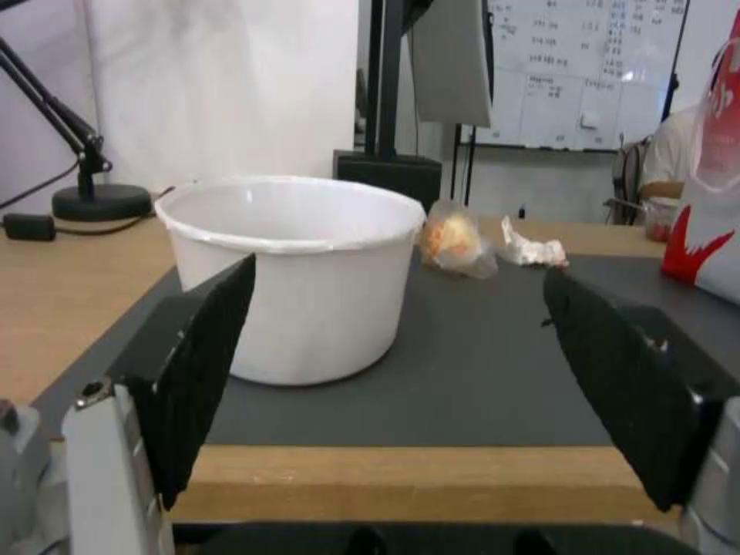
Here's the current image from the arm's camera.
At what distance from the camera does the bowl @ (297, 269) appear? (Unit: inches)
About 9.3 inches

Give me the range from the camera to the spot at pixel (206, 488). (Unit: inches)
About 8.6 inches

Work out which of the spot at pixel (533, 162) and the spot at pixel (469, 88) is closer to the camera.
The spot at pixel (469, 88)

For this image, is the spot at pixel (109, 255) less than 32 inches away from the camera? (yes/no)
Yes

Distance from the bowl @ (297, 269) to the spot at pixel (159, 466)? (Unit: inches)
About 6.4 inches

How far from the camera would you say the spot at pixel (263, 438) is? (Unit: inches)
About 9.5 inches

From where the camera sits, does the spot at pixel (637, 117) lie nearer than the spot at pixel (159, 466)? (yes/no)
No

